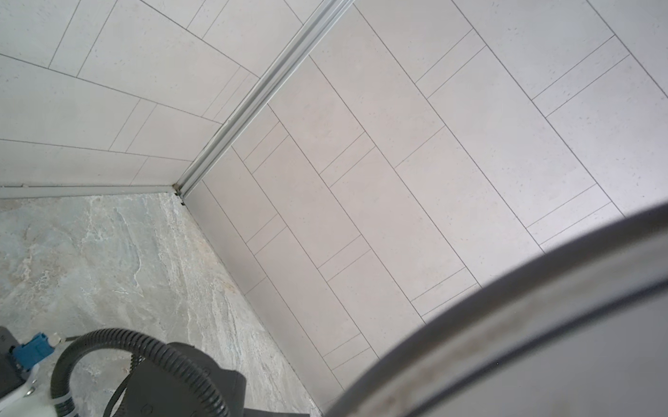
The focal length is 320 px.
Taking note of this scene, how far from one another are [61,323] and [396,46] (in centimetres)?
72.2

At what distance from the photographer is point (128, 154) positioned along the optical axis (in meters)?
0.608

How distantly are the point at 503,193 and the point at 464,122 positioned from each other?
0.145 meters

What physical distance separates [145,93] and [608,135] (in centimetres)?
77.5

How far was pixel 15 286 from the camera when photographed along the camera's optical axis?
0.358 metres

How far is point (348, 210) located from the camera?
2.403ft

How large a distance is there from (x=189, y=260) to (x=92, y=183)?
0.236 meters

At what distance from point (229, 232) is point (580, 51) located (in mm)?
759

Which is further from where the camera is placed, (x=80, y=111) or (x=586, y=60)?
(x=586, y=60)

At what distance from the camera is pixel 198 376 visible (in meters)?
0.144

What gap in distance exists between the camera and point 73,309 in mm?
399

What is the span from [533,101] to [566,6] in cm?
13.4

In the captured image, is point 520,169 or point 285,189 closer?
point 520,169

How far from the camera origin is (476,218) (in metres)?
0.672

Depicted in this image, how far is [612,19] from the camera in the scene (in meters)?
0.607

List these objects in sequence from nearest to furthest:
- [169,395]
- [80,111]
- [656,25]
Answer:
[169,395] < [80,111] < [656,25]

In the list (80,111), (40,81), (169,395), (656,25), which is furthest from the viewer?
(656,25)

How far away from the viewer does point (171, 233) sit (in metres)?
0.663

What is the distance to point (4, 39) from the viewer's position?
330 mm

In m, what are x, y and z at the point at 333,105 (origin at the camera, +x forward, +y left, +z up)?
(0.725, 0.010, 0.202)

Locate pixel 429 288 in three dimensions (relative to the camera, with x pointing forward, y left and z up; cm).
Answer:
(70.1, -19.8, -16.4)

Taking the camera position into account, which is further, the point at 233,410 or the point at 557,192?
the point at 557,192

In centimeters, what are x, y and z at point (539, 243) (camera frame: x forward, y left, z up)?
(65.0, -37.3, -6.8)
